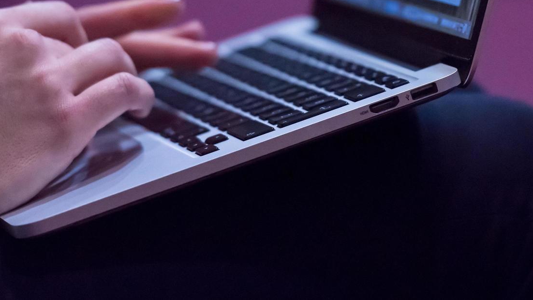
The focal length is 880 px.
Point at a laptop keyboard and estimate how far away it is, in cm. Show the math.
Position in the image: (257, 104)
Edge pixels: (136, 121), (404, 79)
Size in pixels = √((404 − 136)² + (121 − 79)²) = 271 px
Actual size ≈ 11.8 cm
Depth = focal length × actual size ÷ size in pixels = 880 × 11.8 ÷ 271 = 38.3 cm
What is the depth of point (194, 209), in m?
0.334
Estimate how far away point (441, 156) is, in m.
0.360
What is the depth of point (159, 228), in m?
0.326
